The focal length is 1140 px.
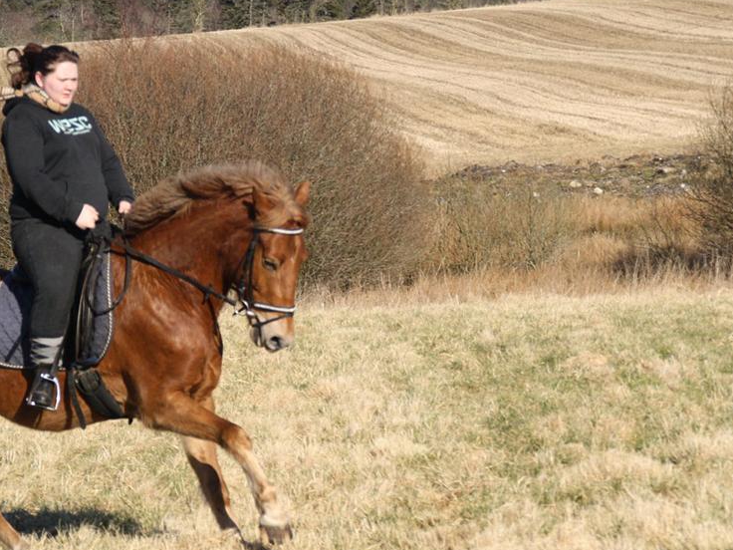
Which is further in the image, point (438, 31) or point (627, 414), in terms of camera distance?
point (438, 31)

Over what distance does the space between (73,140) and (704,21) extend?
209 feet

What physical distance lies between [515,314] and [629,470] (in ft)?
18.9

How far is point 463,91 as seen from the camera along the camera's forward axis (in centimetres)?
5329

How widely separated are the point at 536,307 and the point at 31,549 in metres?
7.89

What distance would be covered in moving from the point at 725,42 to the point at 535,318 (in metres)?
51.2

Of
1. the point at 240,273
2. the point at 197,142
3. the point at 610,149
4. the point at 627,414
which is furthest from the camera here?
the point at 610,149

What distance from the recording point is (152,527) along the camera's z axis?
8308 millimetres

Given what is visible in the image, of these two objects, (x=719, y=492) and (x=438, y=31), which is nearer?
(x=719, y=492)

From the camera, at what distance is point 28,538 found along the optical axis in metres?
7.95

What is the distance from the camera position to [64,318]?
22.5 ft

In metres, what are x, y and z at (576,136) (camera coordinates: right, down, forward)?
(8.16, -5.41, 43.87)

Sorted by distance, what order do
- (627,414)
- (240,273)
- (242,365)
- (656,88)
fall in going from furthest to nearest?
(656,88)
(242,365)
(627,414)
(240,273)

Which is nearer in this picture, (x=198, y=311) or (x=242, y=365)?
(x=198, y=311)

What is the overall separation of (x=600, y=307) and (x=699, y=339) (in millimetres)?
2374

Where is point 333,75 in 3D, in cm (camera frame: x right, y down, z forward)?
(-70, -419, 2388)

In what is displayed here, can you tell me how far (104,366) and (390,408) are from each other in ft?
13.0

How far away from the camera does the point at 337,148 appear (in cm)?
2270

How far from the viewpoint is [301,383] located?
1182cm

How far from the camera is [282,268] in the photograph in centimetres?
653

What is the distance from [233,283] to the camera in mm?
6880

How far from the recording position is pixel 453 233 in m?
26.0

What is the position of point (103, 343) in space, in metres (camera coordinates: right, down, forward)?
(-1.59, 0.41, 6.94)
